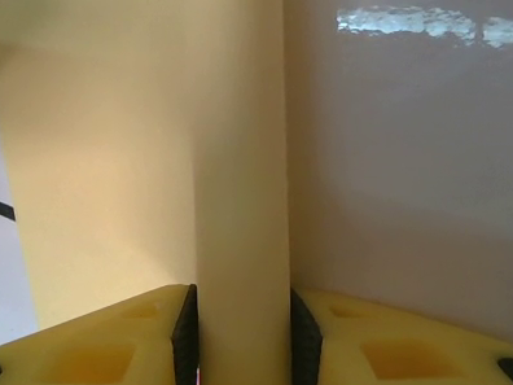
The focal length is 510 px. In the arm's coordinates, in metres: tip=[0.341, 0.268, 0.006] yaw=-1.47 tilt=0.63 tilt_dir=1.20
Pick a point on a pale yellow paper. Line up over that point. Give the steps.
Pale yellow paper: pixel (128, 13)
Going straight down, the gripper lands at: (247, 308)
Error right in the picture ~ -0.025 m
Error up in the picture ~ 0.053 m
Picture right, in the arm's axes = (cos(yaw), sin(yaw)) = (cos(-1.47), sin(-1.47)) = (0.101, -0.995)
Picture up, in the arm's axes = (-sin(yaw), cos(yaw)) = (0.995, 0.101)
Move = error right * picture right + error up * picture up = -0.025 * (0.101, -0.995) + 0.053 * (0.995, 0.101) = (0.050, 0.030) m
New position = tip + move = (0.341, 0.268) + (0.050, 0.030) = (0.391, 0.298) m
Length of the move = sqrt(0.050**2 + 0.030**2) = 0.058 m
Lined up before moving (within 0.02 m)? 0.058 >= 0.02, so no
